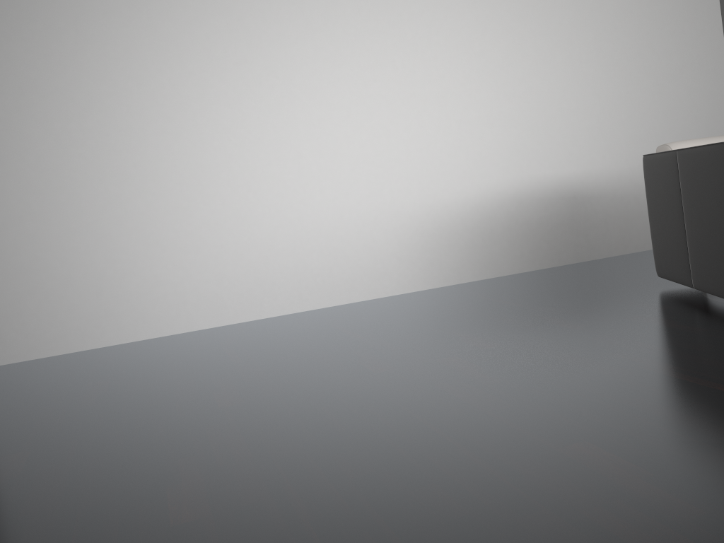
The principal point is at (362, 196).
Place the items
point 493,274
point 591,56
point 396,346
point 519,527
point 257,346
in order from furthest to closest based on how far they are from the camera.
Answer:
point 591,56 → point 493,274 → point 257,346 → point 396,346 → point 519,527

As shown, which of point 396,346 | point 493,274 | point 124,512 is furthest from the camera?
point 493,274

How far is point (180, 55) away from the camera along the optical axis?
3422 mm

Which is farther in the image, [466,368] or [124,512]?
[466,368]

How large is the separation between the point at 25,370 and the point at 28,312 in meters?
0.34

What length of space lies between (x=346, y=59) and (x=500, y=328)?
1.92m

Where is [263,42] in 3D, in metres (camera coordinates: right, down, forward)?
(-0.57, -0.89, 3.58)

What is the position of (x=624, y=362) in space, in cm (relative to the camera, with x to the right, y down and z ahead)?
(82, 52, 195)

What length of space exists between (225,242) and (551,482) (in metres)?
2.51

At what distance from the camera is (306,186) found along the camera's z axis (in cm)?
363

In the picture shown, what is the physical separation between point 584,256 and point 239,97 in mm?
2539

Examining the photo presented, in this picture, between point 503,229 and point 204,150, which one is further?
point 503,229

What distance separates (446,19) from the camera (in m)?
3.99

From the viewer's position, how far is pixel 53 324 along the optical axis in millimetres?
3153

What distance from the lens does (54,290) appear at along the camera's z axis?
3163 millimetres

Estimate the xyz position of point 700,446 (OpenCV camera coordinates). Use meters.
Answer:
(0.72, 0.53, 1.32)

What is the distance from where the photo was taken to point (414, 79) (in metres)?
3.90

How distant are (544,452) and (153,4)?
9.84 feet

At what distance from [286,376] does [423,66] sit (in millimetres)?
2324

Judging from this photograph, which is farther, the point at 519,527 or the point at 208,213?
the point at 208,213

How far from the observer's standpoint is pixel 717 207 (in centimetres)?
239

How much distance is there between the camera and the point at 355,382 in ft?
6.80

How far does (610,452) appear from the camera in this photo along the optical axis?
1343mm
